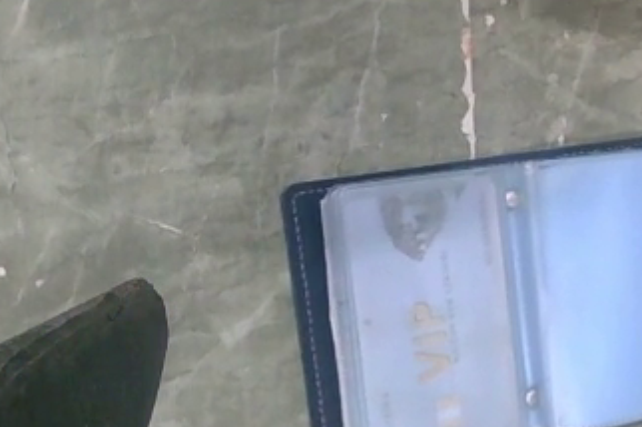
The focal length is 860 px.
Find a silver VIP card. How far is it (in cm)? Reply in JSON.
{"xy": [423, 328], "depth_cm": 28.3}
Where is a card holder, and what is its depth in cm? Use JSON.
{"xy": [489, 272], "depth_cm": 29.2}
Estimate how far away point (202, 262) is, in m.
0.27
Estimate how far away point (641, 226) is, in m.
0.31
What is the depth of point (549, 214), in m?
0.30
